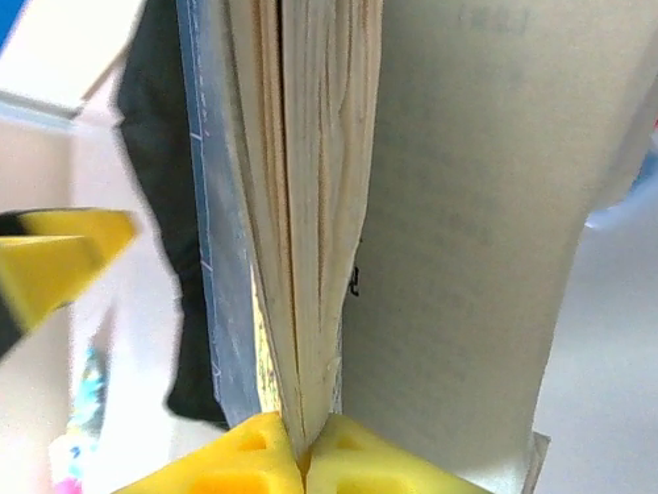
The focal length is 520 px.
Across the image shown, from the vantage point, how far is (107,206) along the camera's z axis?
0.724 meters

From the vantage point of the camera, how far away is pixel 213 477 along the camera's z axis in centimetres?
6.9

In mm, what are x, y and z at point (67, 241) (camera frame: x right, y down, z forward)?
(-102, -2, 196)

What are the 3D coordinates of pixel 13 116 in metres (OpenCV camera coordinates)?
(-0.525, -0.218, 0.831)

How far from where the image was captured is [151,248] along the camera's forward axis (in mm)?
609

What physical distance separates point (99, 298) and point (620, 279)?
0.657 m

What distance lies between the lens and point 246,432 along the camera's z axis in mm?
81

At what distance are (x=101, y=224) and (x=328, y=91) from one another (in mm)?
252

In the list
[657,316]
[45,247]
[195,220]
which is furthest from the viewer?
[195,220]

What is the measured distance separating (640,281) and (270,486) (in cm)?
24.0

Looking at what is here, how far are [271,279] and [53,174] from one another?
3.051 feet

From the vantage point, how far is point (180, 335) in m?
0.387

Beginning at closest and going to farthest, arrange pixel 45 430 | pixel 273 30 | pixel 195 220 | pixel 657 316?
pixel 273 30 < pixel 657 316 < pixel 195 220 < pixel 45 430

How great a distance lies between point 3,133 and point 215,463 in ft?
3.095

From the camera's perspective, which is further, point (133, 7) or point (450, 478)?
point (133, 7)

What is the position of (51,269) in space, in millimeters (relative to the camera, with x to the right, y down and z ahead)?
(-105, 8, 190)

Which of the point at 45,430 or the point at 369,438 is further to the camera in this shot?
the point at 45,430

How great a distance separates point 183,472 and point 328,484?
2.0 cm

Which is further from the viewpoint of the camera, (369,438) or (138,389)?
(138,389)

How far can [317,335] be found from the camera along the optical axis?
3.13 inches

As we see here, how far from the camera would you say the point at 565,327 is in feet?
0.892

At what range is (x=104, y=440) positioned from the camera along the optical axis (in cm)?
65.4

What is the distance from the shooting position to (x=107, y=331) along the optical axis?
2.227 feet
